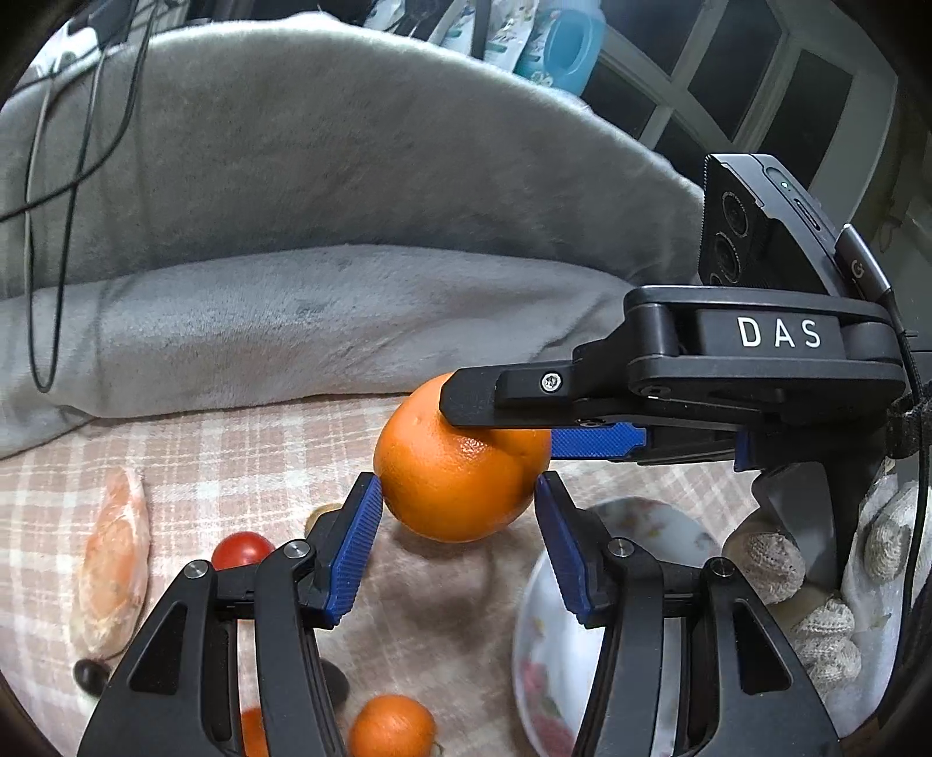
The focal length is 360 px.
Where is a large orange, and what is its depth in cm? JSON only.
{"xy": [454, 484], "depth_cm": 11.0}
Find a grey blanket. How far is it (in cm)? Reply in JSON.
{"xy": [367, 154], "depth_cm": 15.4}
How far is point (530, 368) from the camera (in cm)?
9.4
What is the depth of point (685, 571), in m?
0.064
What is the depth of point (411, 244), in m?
0.212
